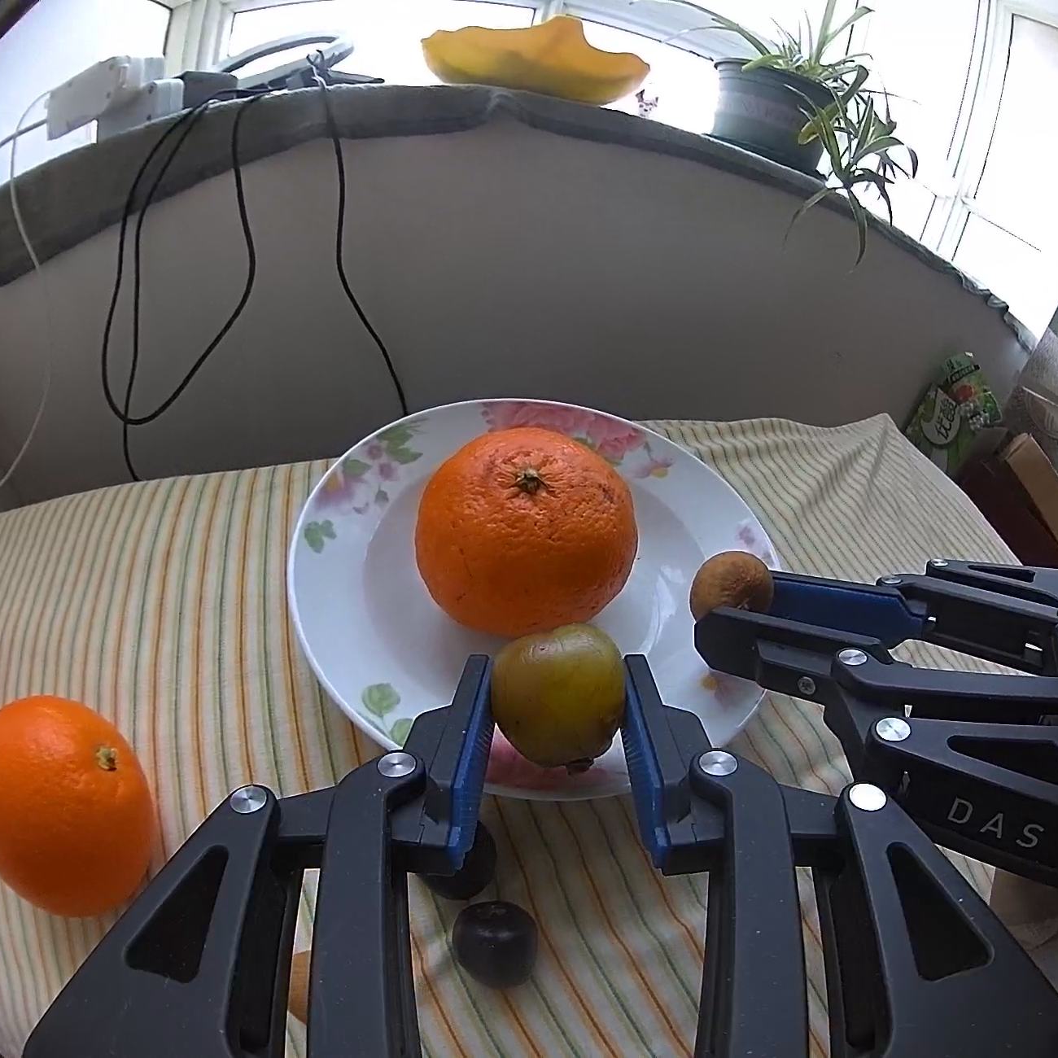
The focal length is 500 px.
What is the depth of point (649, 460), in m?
0.227
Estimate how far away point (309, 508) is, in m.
0.162
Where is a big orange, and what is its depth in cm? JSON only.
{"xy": [525, 528], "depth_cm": 13.9}
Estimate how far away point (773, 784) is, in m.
0.070
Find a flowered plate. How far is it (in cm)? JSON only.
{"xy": [330, 522], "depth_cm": 16.7}
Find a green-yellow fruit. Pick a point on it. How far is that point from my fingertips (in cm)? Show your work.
Where the fingertips would meet: at (556, 671), depth: about 13.1 cm
Green-yellow fruit: at (558, 691), depth: about 10.1 cm
Forward = object depth - fingertip depth = 10.1 - 13.1 = -3.0 cm
Right of the fingertips: about 0.1 cm
Down from the fingertips: about -0.3 cm
Distance = sqrt(forward^2 + right^2 + down^2) = sqrt((-3.0)^2 + 0.1^2 + (-0.3)^2) = 3.0 cm
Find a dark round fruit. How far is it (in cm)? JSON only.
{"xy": [495, 945], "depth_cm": 9.3}
